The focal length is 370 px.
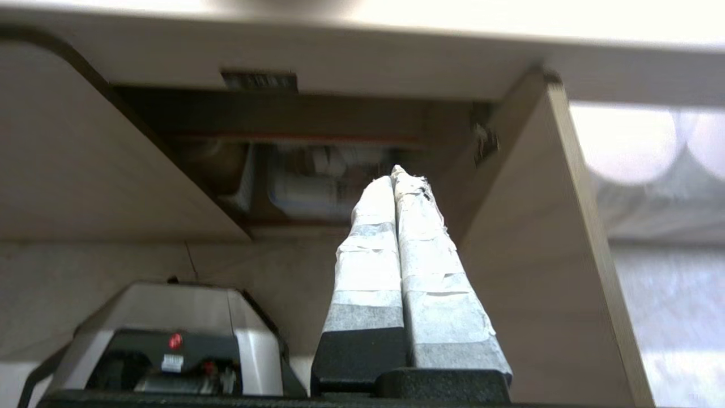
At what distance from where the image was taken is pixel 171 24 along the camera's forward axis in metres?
0.26

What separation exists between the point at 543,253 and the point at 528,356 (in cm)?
11.9

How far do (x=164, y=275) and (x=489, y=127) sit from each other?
3.684ft

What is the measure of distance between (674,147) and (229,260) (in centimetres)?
121.9

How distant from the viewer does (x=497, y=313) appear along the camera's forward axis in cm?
44.3

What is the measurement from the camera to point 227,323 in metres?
0.88

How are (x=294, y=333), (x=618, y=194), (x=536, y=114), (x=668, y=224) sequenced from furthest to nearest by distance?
(x=294, y=333) > (x=668, y=224) > (x=618, y=194) > (x=536, y=114)

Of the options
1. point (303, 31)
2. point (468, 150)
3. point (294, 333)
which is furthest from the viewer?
point (294, 333)

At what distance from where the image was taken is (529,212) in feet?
1.15

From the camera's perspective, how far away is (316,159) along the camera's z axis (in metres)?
0.92

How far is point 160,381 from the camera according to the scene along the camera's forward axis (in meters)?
0.84

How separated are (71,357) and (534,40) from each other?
1.07 m

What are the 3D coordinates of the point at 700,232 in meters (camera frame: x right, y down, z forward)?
(1.010, 0.079, 1.084)

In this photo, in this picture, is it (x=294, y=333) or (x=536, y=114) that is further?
(x=294, y=333)

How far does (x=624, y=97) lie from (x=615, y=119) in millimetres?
470

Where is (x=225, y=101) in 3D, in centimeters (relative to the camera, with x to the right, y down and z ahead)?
(-26.7, -20.0, 69.4)

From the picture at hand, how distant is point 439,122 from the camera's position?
0.59 m

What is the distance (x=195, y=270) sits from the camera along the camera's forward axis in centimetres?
117.4

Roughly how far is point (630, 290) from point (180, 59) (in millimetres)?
1499

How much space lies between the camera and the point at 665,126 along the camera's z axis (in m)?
0.77

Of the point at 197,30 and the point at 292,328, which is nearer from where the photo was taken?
the point at 197,30

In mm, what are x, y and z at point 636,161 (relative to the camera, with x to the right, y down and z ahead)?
(564, -93, 749)

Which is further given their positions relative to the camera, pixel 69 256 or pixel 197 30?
pixel 69 256
